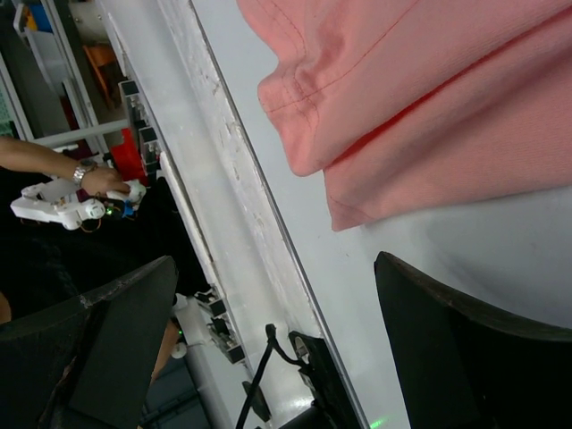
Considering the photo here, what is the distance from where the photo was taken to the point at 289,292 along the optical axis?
0.339 meters

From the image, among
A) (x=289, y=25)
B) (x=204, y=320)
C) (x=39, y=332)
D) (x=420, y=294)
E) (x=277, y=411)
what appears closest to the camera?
(x=39, y=332)

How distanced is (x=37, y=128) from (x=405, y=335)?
216.7 centimetres

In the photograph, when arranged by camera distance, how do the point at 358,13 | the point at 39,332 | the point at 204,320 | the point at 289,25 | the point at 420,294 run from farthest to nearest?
the point at 204,320
the point at 289,25
the point at 358,13
the point at 420,294
the point at 39,332

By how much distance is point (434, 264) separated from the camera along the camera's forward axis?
0.156 meters

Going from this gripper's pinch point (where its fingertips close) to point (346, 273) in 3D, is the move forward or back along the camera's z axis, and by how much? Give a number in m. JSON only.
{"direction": "forward", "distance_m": 0.083}

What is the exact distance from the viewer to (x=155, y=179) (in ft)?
3.435

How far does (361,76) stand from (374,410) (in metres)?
0.251

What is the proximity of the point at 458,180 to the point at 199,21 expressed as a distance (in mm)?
282

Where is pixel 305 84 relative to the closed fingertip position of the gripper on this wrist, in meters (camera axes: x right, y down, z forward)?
(0.013, -0.077, 0.005)

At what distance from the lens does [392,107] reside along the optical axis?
11.4cm

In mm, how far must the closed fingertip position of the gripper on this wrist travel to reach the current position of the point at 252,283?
353

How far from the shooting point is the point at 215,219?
0.573 meters

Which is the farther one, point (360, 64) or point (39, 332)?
point (360, 64)

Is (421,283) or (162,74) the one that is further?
(162,74)

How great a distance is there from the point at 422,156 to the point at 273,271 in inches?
10.09

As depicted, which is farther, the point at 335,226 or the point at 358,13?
the point at 335,226

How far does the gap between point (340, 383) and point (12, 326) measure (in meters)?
0.298

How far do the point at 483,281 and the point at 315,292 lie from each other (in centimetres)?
16.7

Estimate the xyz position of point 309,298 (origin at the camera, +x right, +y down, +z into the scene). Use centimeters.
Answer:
(1.9, 7.0, 30.6)

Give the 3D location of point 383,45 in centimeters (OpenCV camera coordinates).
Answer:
(3.2, -5.7, 11.6)

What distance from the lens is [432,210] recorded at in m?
0.146

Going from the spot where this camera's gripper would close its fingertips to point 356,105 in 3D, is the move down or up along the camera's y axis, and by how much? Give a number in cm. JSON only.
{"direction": "up", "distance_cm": 5.9}

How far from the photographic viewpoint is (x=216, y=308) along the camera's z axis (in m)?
0.780

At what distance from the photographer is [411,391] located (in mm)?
109

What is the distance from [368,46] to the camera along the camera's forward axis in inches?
5.03

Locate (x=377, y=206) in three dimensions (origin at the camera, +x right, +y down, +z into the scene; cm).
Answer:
(4.1, -0.5, 16.1)
